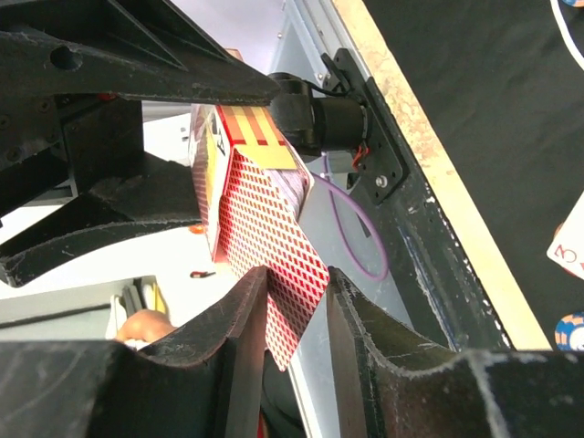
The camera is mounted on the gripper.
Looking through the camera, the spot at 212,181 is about 17.3 centimetres away.
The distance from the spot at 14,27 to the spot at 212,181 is 8.6 centimetres.
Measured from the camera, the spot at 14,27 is 13.7 centimetres away.
